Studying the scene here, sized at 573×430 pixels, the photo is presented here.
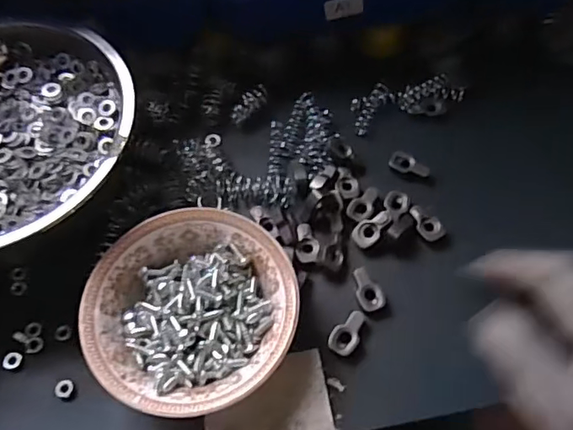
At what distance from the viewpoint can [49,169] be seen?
353mm

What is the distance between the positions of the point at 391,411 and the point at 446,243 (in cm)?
12.2

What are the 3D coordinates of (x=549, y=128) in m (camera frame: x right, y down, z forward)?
(0.206, -0.068, 0.418)

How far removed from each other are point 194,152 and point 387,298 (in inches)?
6.75

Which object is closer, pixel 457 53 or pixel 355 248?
pixel 355 248

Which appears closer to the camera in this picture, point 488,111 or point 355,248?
point 355,248

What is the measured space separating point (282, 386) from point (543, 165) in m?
0.25

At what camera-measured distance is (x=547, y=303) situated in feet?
0.83

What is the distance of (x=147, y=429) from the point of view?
0.33 metres

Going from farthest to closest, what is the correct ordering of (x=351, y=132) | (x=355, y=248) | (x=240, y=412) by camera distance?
(x=351, y=132)
(x=355, y=248)
(x=240, y=412)

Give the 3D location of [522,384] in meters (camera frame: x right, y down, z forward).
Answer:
(0.108, 0.077, 0.244)

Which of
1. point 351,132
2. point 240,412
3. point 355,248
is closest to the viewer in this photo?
point 240,412

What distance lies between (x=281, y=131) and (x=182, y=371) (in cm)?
19.3

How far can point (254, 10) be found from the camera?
1.332 feet

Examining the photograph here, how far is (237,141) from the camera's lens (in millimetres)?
433

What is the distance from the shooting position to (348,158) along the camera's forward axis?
401mm

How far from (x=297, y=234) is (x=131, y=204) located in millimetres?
118

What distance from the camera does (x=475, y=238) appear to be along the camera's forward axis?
0.38m

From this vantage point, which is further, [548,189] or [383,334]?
[548,189]

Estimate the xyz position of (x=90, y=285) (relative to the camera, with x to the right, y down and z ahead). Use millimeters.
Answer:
(-115, 41, 324)

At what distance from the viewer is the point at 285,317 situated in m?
0.32

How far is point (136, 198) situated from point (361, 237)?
0.16 metres

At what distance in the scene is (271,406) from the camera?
329 millimetres
